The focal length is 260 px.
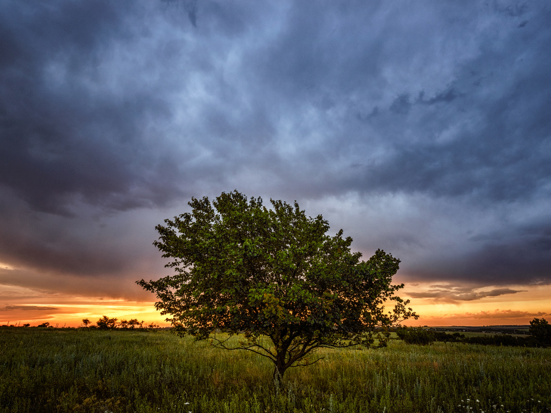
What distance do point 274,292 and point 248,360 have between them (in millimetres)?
11043

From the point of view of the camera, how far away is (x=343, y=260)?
8662 millimetres

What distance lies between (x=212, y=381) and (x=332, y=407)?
20.6 ft

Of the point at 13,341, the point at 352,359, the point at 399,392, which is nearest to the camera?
the point at 399,392

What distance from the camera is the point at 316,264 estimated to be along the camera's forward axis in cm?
801

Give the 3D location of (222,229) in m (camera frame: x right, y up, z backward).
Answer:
(-1.76, -0.84, -8.73)

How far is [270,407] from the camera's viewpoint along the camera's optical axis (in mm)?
7970

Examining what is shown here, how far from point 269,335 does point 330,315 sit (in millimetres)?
2670

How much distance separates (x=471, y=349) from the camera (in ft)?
91.9

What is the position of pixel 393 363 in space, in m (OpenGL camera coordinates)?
(7.04, -9.47, -15.66)

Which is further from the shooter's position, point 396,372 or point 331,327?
point 396,372

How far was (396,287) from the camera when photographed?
350 inches

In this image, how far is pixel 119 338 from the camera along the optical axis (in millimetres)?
31669

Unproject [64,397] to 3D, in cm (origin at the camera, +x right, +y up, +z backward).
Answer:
(-666, -610, -830)

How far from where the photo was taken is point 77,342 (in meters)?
24.5

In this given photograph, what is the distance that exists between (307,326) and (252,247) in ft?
11.0

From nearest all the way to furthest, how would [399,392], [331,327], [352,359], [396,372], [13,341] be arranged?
[331,327] < [399,392] < [396,372] < [352,359] < [13,341]

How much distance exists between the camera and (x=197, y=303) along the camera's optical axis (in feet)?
28.7

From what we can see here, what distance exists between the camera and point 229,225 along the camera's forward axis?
9.35 meters

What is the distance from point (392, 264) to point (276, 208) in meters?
4.64

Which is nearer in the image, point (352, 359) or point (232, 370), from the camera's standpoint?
point (232, 370)

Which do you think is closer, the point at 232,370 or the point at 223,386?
the point at 223,386

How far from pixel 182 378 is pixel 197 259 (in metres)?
6.38
